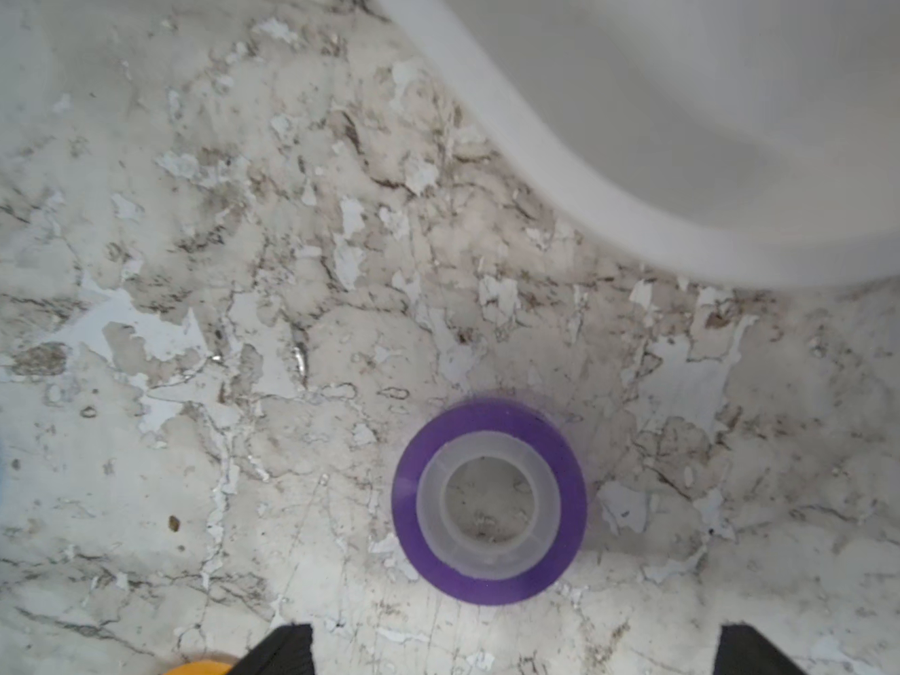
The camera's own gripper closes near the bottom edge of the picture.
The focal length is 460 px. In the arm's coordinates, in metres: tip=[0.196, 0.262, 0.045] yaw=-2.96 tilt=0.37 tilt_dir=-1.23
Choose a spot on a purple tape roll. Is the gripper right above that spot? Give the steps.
Purple tape roll: at (490, 503)
Going straight down, the gripper lands at: (511, 580)
Error right in the picture: about -0.006 m
Error up in the picture: about 0.018 m
Picture right, in the arm's axes = (cos(yaw), sin(yaw)) = (cos(-2.96), sin(-2.96)) = (-0.984, -0.181)
Picture up, in the arm's axes = (-sin(yaw), cos(yaw)) = (0.181, -0.984)
Move = error right * picture right + error up * picture up = -0.006 * (-0.984, -0.181) + 0.018 * (0.181, -0.984) = (0.009, -0.017) m
New position = tip + move = (0.196, 0.262) + (0.009, -0.017) = (0.205, 0.245) m
Distance to move = sqrt(0.009^2 + (-0.017)^2) = 0.019 m
Lined up (within 0.02 m)? 0.019 < 0.02, so yes
